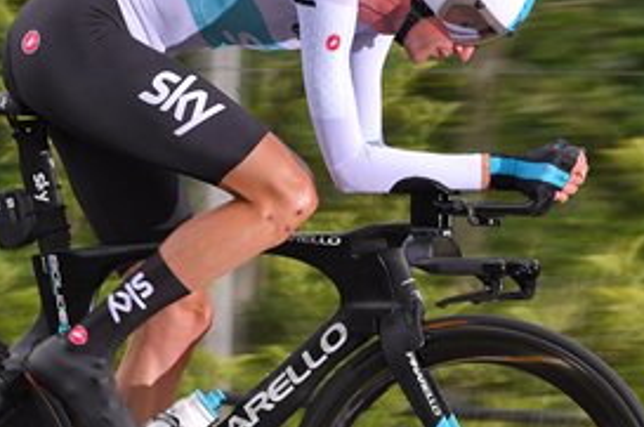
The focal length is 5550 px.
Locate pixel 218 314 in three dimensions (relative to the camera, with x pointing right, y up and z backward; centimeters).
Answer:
(-29, -29, -1559)

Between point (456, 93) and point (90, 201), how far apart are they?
5.03m

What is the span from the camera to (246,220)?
452 inches

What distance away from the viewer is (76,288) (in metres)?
11.9

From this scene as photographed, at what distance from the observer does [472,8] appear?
11.4 meters

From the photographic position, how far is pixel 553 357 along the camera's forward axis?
1154 cm

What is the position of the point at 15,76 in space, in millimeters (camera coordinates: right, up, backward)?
(-649, 290, -11738)

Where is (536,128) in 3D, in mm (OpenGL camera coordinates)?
(659, 261, -17048)

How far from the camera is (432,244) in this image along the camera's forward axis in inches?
465

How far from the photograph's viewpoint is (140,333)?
12376mm

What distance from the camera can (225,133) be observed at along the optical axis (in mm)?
11384

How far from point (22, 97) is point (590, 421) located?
1.38 metres

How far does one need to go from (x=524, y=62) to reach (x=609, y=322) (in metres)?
1.38

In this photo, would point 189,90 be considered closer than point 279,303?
Yes

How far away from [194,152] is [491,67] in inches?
226

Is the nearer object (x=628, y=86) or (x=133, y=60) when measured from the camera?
(x=133, y=60)

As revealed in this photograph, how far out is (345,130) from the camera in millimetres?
11356

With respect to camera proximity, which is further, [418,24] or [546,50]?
[546,50]

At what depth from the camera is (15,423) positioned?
12135 mm

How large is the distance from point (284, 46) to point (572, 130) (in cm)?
513

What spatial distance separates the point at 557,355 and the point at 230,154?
2.66 ft
